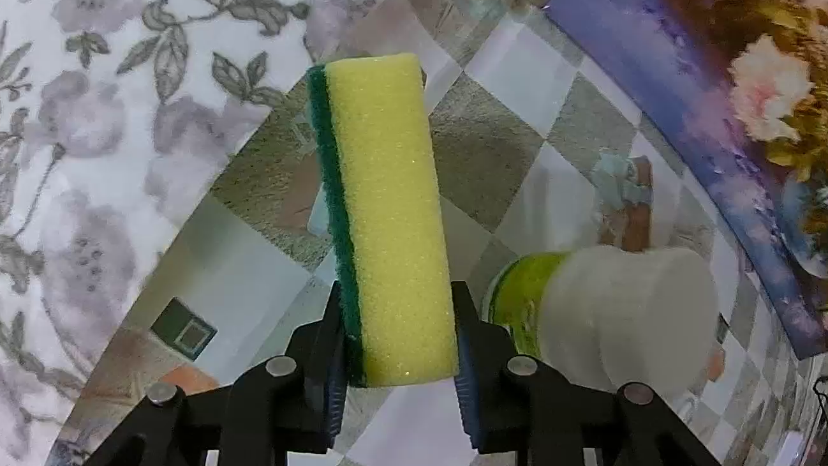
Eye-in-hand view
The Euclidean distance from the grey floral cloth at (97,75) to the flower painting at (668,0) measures 34.1 centimeters.
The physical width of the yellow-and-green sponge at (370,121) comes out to 3.0 centimeters.
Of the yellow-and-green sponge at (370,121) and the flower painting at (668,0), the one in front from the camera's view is the yellow-and-green sponge.
